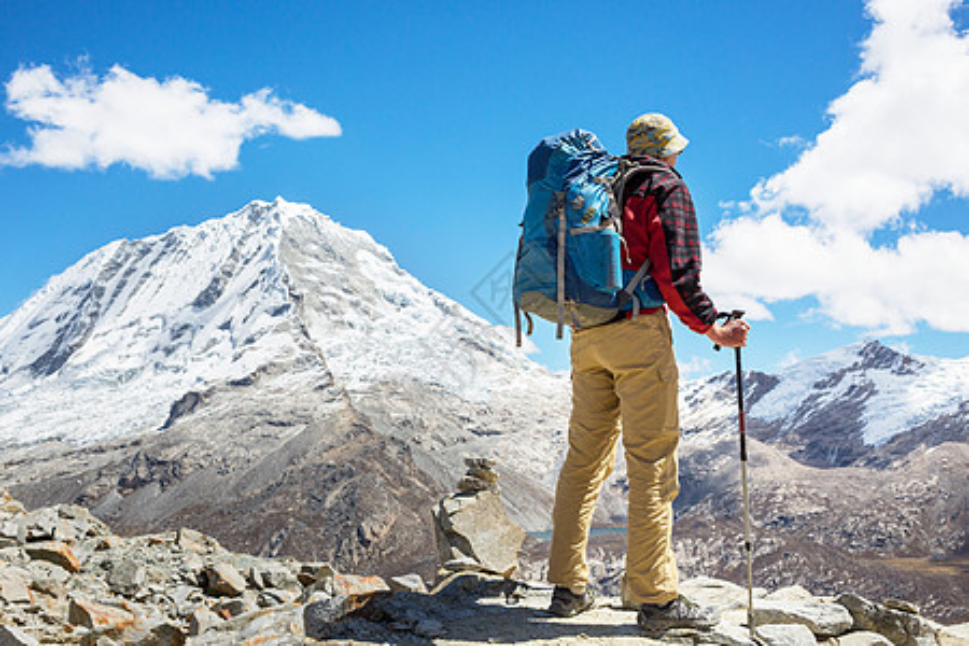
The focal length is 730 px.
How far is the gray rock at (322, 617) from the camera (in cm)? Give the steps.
Endpoints: (302, 616), (345, 616)
Actual size ≈ 22.8 cm
Apparent size = 345 - 302 = 43 px
Distance = focal length × actual size / apparent size = 730 × 22.8 / 43 = 387.1 cm
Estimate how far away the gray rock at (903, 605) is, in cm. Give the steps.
Endpoints: (882, 601), (920, 610)
Actual size ≈ 29.8 cm
Apparent size = √((920 - 882)² + (610 - 601)²) = 39 px
Distance = focal length × actual size / apparent size = 730 × 29.8 / 39 = 557.8 cm
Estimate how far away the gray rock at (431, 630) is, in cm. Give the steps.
Endpoints: (413, 630), (446, 630)
Actual size ≈ 18.2 cm
Apparent size = 446 - 413 = 33 px
Distance = focal length × actual size / apparent size = 730 × 18.2 / 33 = 402.6 cm
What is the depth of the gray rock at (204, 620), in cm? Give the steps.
Endpoints: (189, 634), (215, 612)
Actual size ≈ 22.9 cm
Apparent size = √((215 - 189)² + (634 - 612)²) = 34 px
Distance = focal length × actual size / apparent size = 730 × 22.9 / 34 = 491.7 cm
